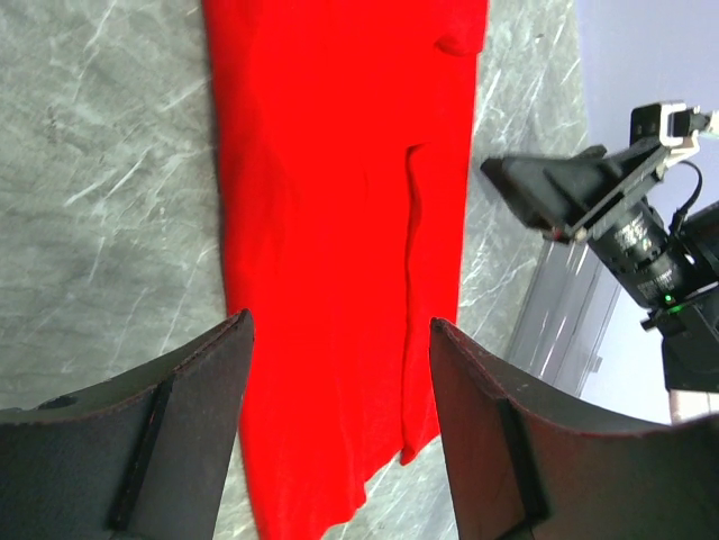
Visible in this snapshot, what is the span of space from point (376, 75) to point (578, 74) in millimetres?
437

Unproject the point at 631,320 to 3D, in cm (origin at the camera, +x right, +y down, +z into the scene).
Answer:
(55.5, 9.6, 88.3)

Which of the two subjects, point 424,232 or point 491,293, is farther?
point 491,293

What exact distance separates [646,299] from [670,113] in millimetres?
162

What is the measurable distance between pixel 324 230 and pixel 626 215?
0.258 meters

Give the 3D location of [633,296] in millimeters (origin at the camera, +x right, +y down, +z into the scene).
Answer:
(257, 22, 406)

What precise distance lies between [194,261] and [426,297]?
0.793 feet

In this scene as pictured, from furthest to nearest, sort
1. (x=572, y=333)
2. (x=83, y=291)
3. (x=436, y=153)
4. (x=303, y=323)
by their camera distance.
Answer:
(x=572, y=333) → (x=436, y=153) → (x=303, y=323) → (x=83, y=291)

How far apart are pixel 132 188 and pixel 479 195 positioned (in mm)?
349

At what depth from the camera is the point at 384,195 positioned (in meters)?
0.318

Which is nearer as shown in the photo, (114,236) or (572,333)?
(114,236)

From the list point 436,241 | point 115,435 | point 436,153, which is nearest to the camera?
point 115,435

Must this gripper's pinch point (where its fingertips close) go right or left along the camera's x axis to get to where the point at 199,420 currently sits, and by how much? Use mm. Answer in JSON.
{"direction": "left", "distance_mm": 30}

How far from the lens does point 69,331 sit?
186 millimetres

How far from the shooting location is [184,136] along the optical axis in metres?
0.199

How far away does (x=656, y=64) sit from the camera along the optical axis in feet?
1.740

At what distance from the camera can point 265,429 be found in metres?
0.295

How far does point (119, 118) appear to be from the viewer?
17.7 cm

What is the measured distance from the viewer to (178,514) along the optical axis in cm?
9.0

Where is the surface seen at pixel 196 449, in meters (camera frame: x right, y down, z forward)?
(-0.037, 0.040, 0.099)

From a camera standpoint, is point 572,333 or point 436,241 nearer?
point 436,241

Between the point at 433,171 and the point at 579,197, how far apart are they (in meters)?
0.119

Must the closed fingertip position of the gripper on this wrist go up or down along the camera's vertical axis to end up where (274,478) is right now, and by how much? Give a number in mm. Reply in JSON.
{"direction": "down", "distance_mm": 130}

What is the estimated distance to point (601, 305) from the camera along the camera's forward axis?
906mm

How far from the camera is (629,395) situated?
2.748ft

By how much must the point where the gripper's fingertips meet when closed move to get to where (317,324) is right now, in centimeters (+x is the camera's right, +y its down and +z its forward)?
(-2.2, 1.8, 15.4)

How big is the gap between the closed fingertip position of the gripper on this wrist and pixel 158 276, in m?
0.109
